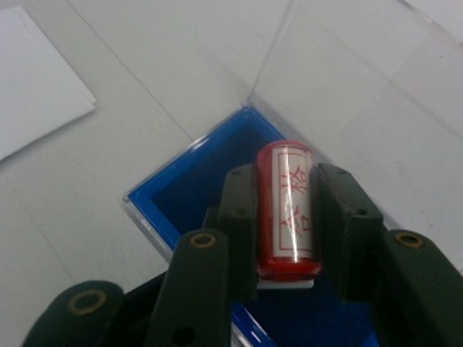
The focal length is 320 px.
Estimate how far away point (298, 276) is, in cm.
9.2
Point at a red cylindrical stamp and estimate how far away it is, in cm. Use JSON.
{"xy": [290, 263], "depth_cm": 8.9}
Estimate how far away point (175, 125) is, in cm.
18.8
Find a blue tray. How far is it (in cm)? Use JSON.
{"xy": [303, 317], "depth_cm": 14.1}
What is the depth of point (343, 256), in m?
0.08
